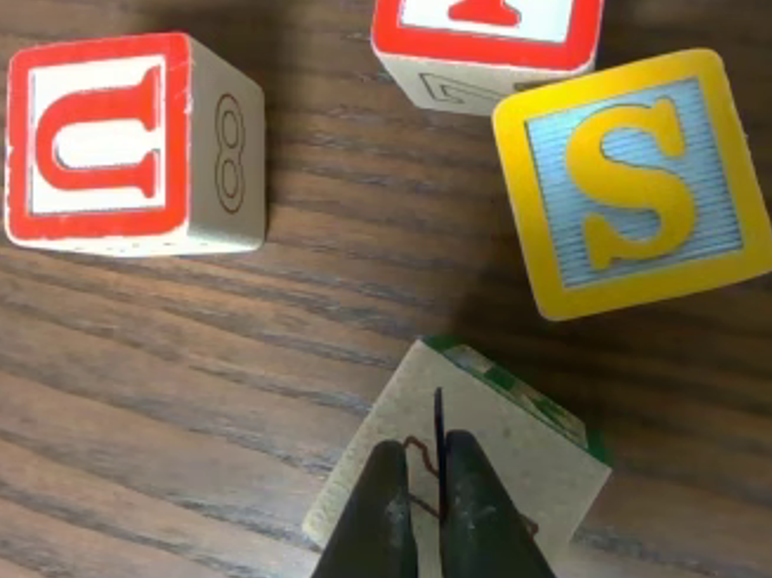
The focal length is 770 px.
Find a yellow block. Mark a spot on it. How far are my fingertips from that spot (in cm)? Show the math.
Where the fingertips would meet: at (406, 508), depth ≈ 9.5 cm
Yellow block: at (643, 222), depth ≈ 9.6 cm
Forward = object depth - fingertip depth = 9.6 - 9.5 = 0.1 cm
Right of the fingertips ≈ 3.0 cm
Down from the fingertips ≈ -3.5 cm
Distance = sqrt(forward^2 + right^2 + down^2) = sqrt(0.1^2 + 3.0^2 + (-3.5)^2) = 4.6 cm
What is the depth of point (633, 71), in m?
0.098
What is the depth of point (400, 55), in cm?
10.4
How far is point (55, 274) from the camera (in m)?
0.144
